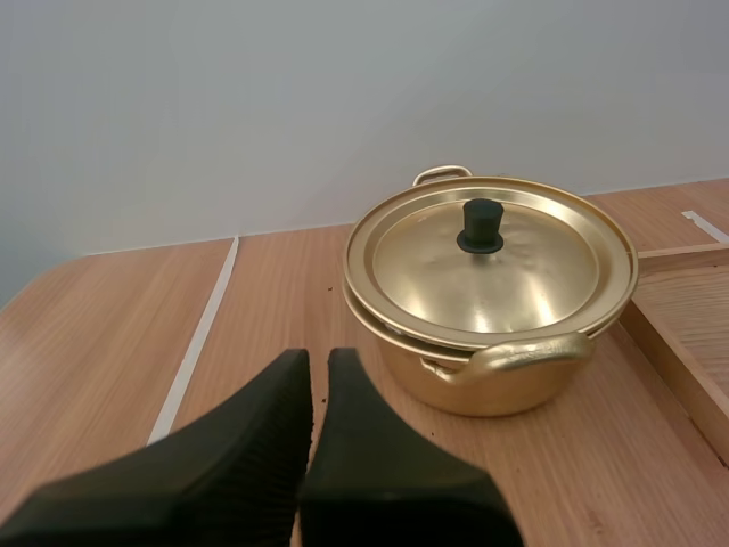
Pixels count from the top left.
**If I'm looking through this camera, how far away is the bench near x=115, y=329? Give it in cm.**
around 37.7 cm

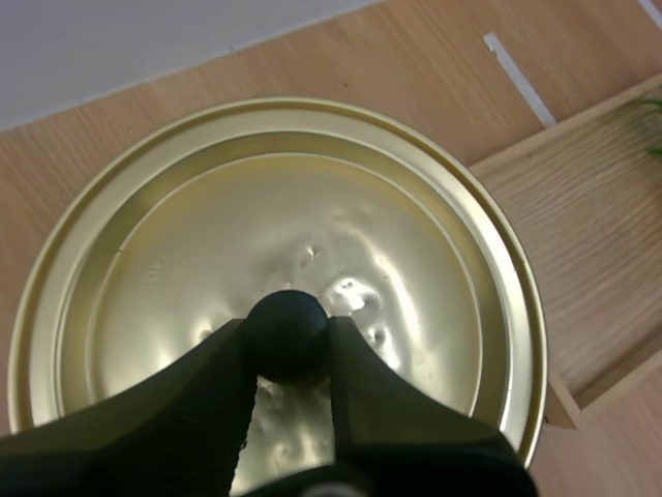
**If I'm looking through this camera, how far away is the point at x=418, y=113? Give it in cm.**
around 28.6 cm

